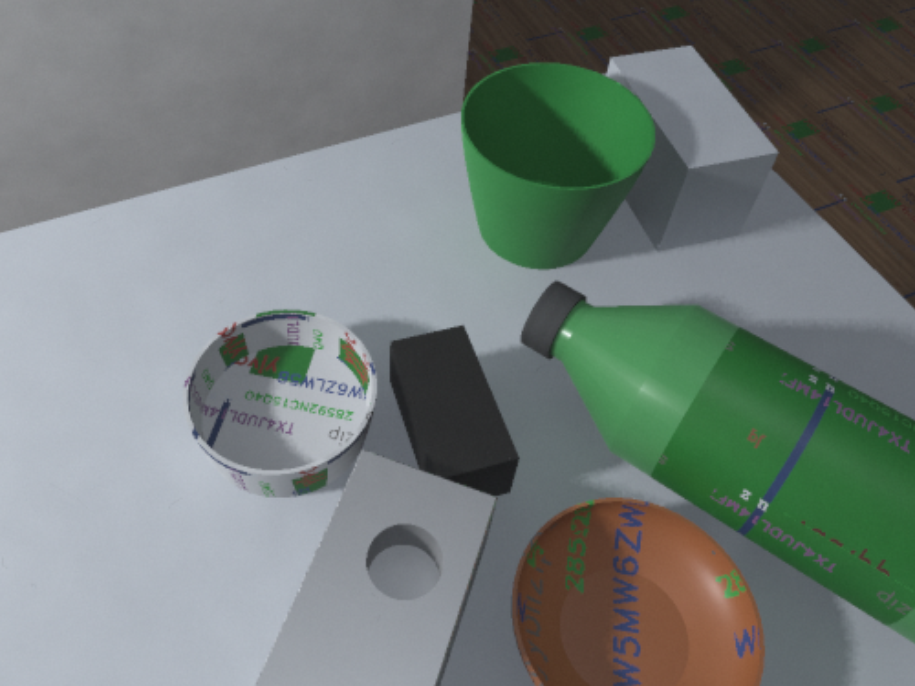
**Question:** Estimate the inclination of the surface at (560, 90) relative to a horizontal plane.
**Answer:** around 80°

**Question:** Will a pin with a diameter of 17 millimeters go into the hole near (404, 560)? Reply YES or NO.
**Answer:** YES

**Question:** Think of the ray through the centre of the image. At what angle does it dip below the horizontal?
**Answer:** around 55°

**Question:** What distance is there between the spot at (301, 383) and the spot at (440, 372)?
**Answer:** around 62 millimeters

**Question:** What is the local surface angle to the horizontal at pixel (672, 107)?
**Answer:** around 0°

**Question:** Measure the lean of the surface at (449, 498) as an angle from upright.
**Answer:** around 90°

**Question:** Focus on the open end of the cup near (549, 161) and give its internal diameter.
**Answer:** around 84 millimeters

